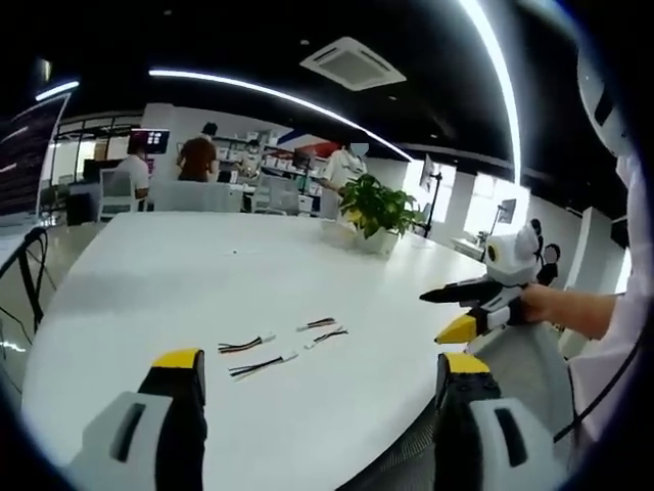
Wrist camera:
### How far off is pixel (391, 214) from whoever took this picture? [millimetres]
About 819 millimetres from the camera.

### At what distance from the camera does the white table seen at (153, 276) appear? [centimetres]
Estimated at 35.7 centimetres.

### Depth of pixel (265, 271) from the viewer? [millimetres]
It's about 534 millimetres away.

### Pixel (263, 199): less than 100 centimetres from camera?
no

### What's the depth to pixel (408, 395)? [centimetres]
24.2 centimetres, roughly.

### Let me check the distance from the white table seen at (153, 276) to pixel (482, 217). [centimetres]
Around 603.6 centimetres.

